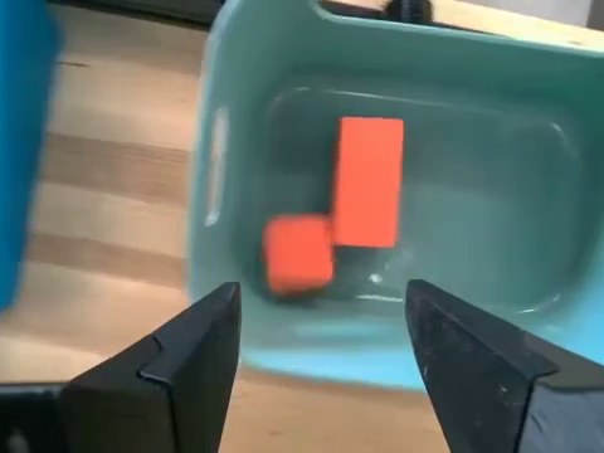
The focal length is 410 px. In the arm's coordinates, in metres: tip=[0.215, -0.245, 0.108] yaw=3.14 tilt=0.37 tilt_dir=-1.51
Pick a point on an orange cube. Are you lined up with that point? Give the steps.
Orange cube: pixel (297, 252)
Going straight down, the gripper lands at: (315, 268)
Offset right in the image ≈ -0.009 m
Offset up in the image ≈ 0.007 m
Image right, in the arm's axes = (cos(yaw), sin(yaw)) = (cos(3.14), sin(3.14)) = (-1.000, 0.002)
Image up, in the arm's axes = (-sin(yaw), cos(yaw)) = (-0.002, -1.000)
Move = offset right × image right + offset up × image up = -0.009 × (-1.000, 0.002) + 0.007 × (-0.002, -1.000) = (0.009, -0.007) m
Target = tip + move = (0.215, -0.245) + (0.009, -0.007) = (0.224, -0.252) m
Length of the move = √(0.009² + (-0.007)²) = 0.011 m
Lined up (within 0.02 m)? 0.011 < 0.02, so yes
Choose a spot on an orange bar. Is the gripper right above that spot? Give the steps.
Orange bar: pixel (368, 179)
Going straight down, the gripper lands at: (315, 268)
Offset right in the image ≈ 0.025 m
Offset up in the image ≈ 0.042 m
Image right, in the arm's axes = (cos(yaw), sin(yaw)) = (cos(3.14), sin(3.14)) = (-1.000, 0.002)
Image up, in the arm's axes = (-sin(yaw), cos(yaw)) = (-0.002, -1.000)
Move = offset right × image right + offset up × image up = 0.025 × (-1.000, 0.002) + 0.042 × (-0.002, -1.000) = (-0.025, -0.042) m
Target = tip + move = (0.215, -0.245) + (-0.025, -0.042) = (0.190, -0.287) m
Length of the move = √((-0.025)² + (-0.042)²) = 0.049 m
Lined up (within 0.02 m)? 0.049 ≥ 0.02, so no
